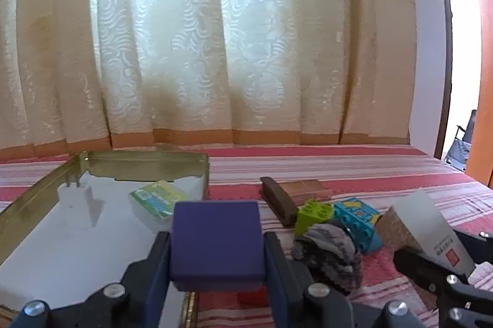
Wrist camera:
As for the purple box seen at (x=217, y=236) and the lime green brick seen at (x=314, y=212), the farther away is the lime green brick.
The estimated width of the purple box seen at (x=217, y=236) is 4 cm.
